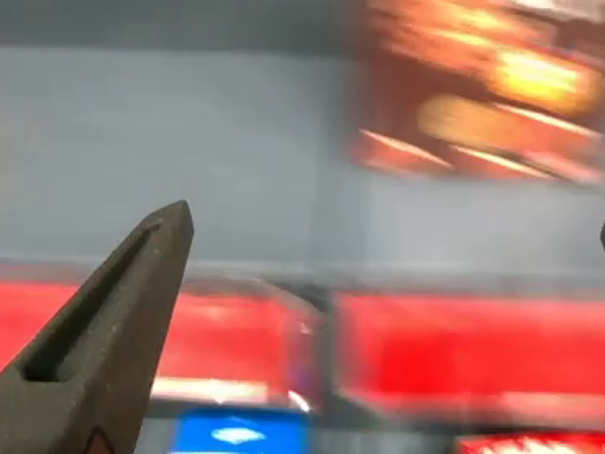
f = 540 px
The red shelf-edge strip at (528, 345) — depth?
I'd say 166 mm.
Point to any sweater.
No sweater in view, so I can't say.
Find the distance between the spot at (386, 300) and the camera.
It's roughly 168 mm from the lens.
